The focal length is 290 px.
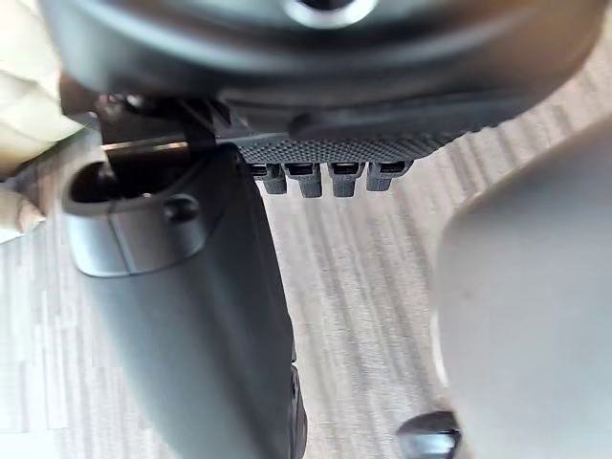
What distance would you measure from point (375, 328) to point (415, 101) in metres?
0.622

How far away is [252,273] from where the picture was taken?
0.058 meters

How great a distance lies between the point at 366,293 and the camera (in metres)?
0.636

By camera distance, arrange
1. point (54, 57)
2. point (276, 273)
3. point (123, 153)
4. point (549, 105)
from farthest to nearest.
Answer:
point (54, 57)
point (549, 105)
point (276, 273)
point (123, 153)

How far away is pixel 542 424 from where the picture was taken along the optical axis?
0.083m

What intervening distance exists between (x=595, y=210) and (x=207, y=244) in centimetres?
11.0

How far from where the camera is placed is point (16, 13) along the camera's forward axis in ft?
2.004

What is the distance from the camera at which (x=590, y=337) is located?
0.255ft

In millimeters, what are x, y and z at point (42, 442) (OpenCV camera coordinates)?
(-879, 677, 905)

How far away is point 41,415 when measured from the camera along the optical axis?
3.016ft

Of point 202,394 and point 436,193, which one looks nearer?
point 202,394

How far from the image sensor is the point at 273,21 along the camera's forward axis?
42 millimetres

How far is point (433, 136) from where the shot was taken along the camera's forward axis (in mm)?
63

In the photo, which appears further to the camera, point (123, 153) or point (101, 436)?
point (101, 436)

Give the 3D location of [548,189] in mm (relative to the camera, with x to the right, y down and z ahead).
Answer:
(82, -15, 101)

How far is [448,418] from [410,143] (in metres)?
0.641

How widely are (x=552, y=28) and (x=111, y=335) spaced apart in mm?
87

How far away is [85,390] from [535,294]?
1182 mm

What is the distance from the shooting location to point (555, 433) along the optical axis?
0.261 ft

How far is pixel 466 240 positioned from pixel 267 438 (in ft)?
0.351

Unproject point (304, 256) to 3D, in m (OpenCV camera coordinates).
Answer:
(-0.020, 0.055, 0.697)

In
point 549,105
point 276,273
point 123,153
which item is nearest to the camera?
point 123,153

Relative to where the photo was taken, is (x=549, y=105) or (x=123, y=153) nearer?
(x=123, y=153)
